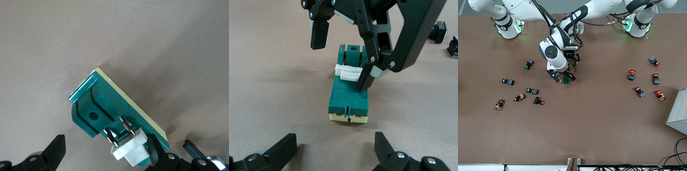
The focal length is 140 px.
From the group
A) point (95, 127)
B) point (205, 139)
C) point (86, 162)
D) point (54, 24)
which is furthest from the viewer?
point (86, 162)

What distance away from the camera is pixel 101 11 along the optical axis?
0.459 ft

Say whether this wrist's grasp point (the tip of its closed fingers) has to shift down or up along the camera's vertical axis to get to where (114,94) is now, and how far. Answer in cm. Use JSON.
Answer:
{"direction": "up", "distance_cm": 5.2}

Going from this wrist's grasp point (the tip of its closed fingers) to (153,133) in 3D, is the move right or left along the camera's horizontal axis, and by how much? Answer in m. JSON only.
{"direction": "right", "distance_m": 0.051}

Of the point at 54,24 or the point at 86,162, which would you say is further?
the point at 86,162

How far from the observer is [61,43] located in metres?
0.155

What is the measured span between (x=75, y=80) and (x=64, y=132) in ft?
0.262

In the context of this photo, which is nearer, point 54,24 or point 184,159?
point 54,24

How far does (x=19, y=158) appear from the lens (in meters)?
0.220

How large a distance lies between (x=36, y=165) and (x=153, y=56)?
0.140 meters

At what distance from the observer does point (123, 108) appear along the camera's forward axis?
132 millimetres

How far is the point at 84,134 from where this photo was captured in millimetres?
191

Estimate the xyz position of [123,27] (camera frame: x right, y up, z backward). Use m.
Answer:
(0.009, 0.061, -0.143)

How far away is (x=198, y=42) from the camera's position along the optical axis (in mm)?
140

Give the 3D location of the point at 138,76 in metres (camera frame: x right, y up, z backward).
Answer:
(0.026, 0.011, -0.157)

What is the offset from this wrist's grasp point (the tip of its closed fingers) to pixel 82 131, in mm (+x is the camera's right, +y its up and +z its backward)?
(-35, -3, -26)

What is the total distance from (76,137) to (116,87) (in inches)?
3.90

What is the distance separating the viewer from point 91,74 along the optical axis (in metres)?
0.140

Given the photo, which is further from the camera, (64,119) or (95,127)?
(64,119)

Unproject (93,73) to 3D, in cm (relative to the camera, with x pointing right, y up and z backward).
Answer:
(-2.2, 1.3, -14.0)

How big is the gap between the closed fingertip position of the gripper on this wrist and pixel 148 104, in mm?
63

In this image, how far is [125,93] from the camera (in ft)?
0.542

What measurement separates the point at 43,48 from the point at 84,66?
51mm

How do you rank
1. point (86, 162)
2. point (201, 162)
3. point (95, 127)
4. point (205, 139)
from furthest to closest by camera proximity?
1. point (86, 162)
2. point (205, 139)
3. point (95, 127)
4. point (201, 162)

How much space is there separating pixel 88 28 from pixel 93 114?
9.0 centimetres

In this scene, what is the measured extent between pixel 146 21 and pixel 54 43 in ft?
0.337

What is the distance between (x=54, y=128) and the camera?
19.4cm
